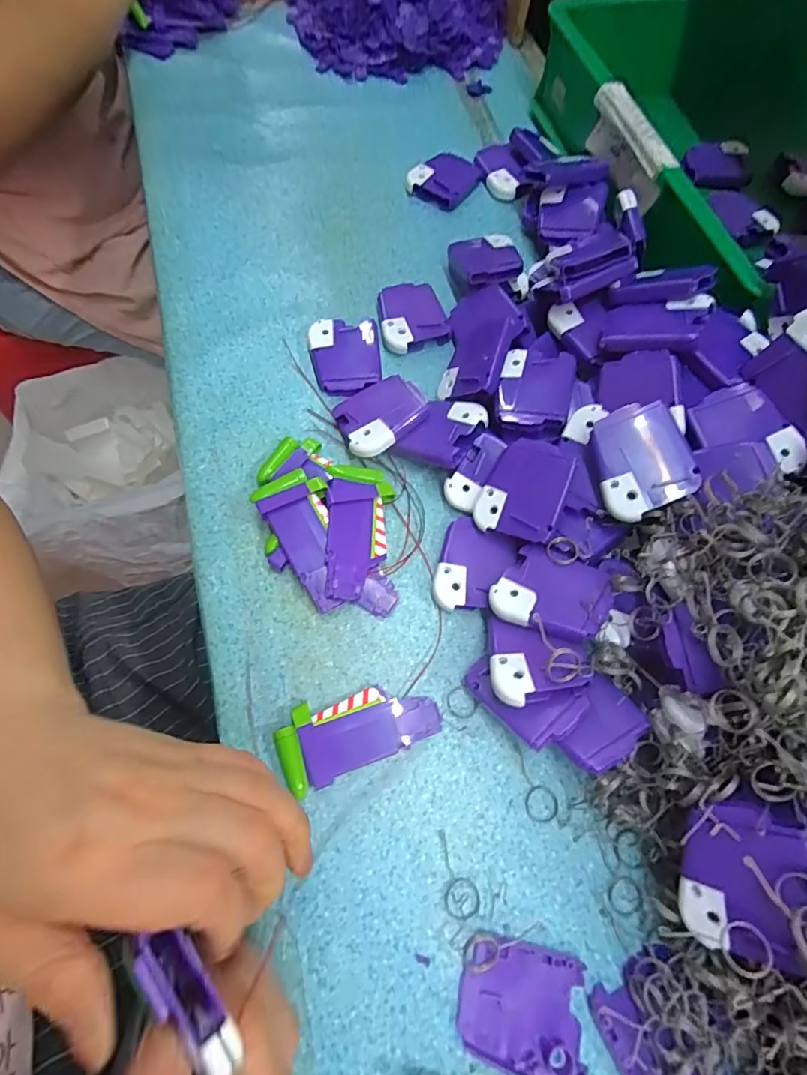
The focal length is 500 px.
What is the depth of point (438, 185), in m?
0.446
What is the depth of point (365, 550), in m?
0.307
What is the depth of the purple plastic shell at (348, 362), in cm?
36.8
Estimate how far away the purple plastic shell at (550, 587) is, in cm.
28.9
